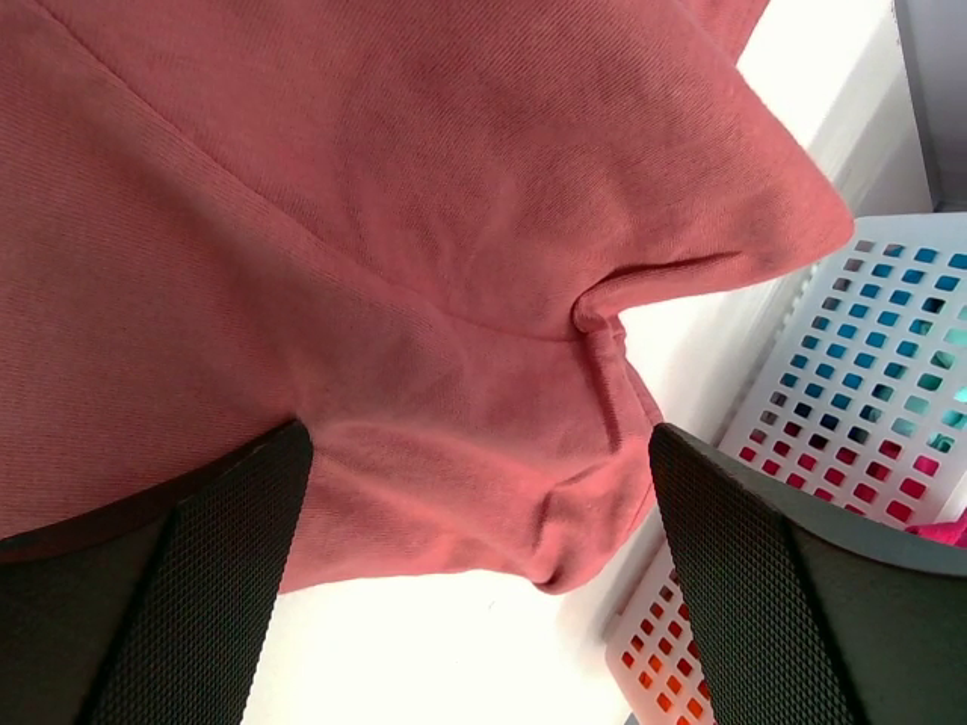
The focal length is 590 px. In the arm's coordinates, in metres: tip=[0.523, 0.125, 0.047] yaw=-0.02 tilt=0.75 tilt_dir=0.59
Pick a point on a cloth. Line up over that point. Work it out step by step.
Cloth: at (378, 219)
Where the gripper would land: (445, 411)
Gap right in the image ~ -0.012 m
Gap up in the image ~ 0.051 m
Image right, in the arm's axes = (cos(yaw), sin(yaw)) = (cos(-0.02), sin(-0.02)) = (1.000, -0.020)
Image up, in the arm's axes = (-sin(yaw), cos(yaw)) = (0.020, 1.000)
Move = gap right * image right + gap up * image up = -0.012 * (1.000, -0.020) + 0.051 * (0.020, 1.000) = (-0.011, 0.051) m
Target = tip + move = (0.523, 0.125) + (-0.011, 0.051) = (0.512, 0.176) m
Distance to move = sqrt((-0.011)**2 + 0.051**2) = 0.052 m
Lined up before the move (within 0.02 m)? 0.052 >= 0.02, so no
